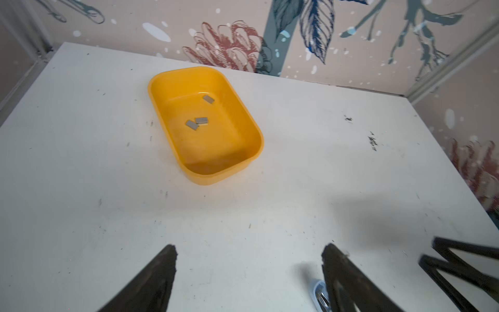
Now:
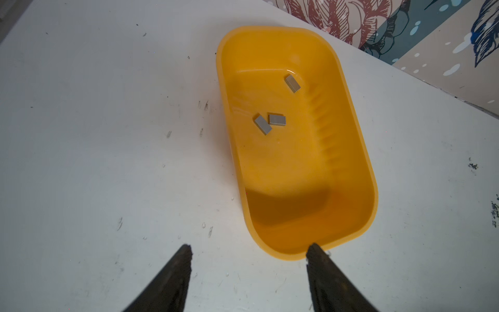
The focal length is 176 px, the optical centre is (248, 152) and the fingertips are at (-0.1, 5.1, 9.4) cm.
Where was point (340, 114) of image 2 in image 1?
[235, 104]
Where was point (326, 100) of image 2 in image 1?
[228, 101]
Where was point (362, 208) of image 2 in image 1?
[258, 146]
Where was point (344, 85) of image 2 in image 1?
[230, 88]
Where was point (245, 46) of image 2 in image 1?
[166, 83]
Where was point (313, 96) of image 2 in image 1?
[223, 102]
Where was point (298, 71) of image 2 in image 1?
[209, 91]
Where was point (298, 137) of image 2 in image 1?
[219, 127]
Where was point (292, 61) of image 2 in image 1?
[202, 86]
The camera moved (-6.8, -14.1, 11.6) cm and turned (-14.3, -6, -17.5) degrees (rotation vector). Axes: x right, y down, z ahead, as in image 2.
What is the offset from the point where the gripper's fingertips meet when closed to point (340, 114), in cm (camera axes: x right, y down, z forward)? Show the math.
Match in image 1: (235, 104)
Lens distortion: small
Without the rotation = (235, 104) rotated by (14.3, 6, 17.5) degrees = (277, 54)
Parallax in x = 277 - 340 = -63 px
Pixels from centre = 277 - 248 = 29 px
Depth = (focal length × move right - pixels from centre × move ahead) / parallax = (176 × (-6.8) - 29 × 11.6) / (-63) = (-1196.8 - 336.4) / (-63) = -1533.2 / (-63) = 24.3 cm
Right of the camera ≈ 12.8 cm
Down from the camera ≈ -4.9 cm
Offset = (right, down, depth) - fingertips = (12.8, -4.9, 24.3) - (-0.1, 5.1, 9.4) = (12.9, -10.0, 14.9) cm
Between the fingers? no
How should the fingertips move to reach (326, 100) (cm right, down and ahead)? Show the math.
Match in image 1: (228, 101)
Lens distortion: small
Without the rotation = (228, 101) rotated by (14.3, 6, 17.5) degrees = (270, 48)
Parallax in x = 270 - 326 = -56 px
Pixels from centre = 270 - 248 = 22 px
Depth = (focal length × move right - pixels from centre × move ahead) / parallax = (176 × (-6.8) - 22 × 11.6) / (-56) = (-1196.8 - 255.2) / (-56) = -1452 / (-56) = 25.9 cm
Right of the camera ≈ 11.5 cm
Down from the camera ≈ -7.1 cm
Offset = (right, down, depth) - fingertips = (11.5, -7.1, 25.9) - (-0.1, 5.1, 9.4) = (11.6, -12.2, 16.5) cm
Between the fingers? no
